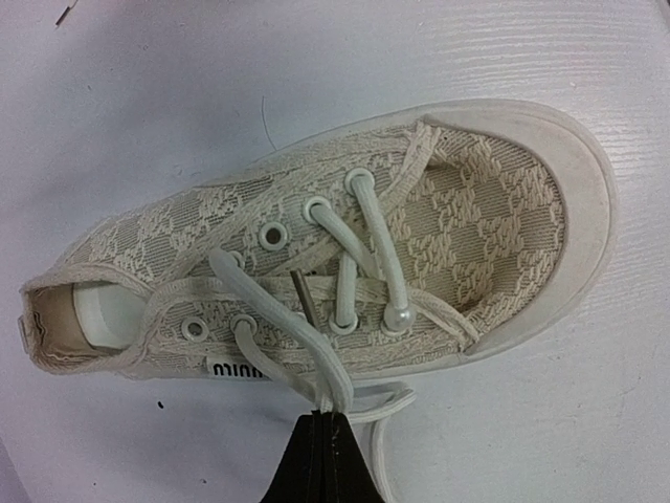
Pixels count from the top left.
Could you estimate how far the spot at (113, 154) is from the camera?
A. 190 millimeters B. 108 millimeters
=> A
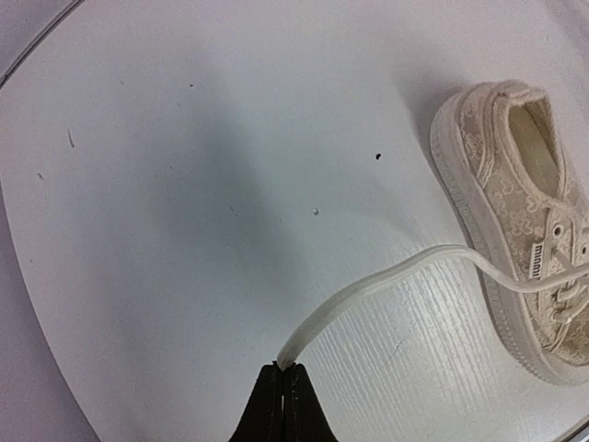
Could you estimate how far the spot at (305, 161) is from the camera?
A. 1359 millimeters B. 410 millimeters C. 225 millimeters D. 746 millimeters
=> C
